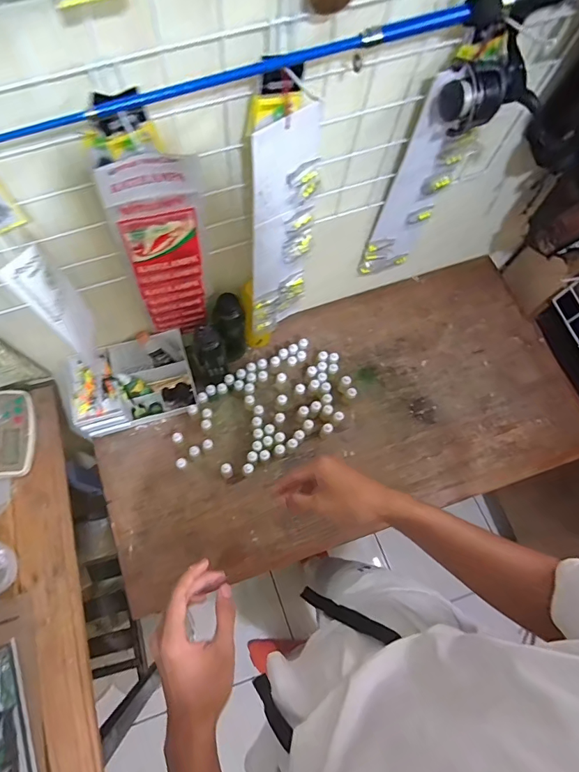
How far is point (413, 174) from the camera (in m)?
0.660
